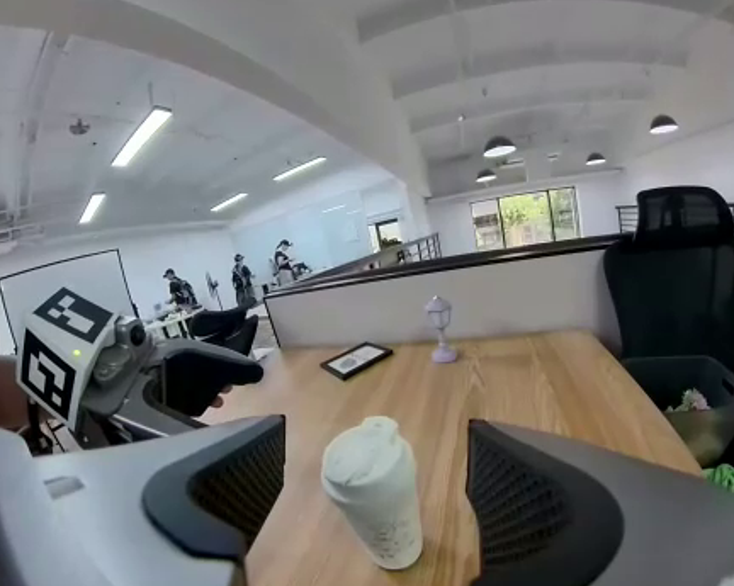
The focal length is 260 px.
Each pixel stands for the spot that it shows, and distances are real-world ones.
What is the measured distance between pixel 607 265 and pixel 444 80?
165.88 inches

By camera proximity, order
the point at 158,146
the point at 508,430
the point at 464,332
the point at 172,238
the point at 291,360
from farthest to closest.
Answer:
the point at 172,238
the point at 158,146
the point at 291,360
the point at 464,332
the point at 508,430

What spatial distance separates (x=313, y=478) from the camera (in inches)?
15.53

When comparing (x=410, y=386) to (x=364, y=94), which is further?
(x=364, y=94)

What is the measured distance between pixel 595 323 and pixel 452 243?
222.48 inches

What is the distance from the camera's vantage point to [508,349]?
0.674 meters

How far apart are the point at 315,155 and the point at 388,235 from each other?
2.327 metres

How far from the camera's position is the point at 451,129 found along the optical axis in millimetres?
4554

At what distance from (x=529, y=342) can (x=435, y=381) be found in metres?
0.322

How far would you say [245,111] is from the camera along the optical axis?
3.217m

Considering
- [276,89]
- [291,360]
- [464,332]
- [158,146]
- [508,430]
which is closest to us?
[508,430]

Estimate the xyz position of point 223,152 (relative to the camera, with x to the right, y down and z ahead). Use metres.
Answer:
(-2.697, -2.657, 4.132)

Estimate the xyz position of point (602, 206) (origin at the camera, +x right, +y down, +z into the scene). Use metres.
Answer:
(5.668, -2.138, 4.702)

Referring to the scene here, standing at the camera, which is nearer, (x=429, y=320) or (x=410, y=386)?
(x=410, y=386)

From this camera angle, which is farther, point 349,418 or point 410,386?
point 410,386

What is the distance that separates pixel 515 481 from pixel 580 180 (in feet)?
24.403

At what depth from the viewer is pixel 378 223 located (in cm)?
565.2

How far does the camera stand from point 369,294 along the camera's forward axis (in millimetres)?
918

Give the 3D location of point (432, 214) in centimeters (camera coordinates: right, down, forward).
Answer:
(159.5, -192.3, 602.8)

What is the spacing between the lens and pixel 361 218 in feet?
17.680

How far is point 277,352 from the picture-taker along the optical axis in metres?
1.077

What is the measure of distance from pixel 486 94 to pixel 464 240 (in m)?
3.202

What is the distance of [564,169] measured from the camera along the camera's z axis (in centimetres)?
477.0
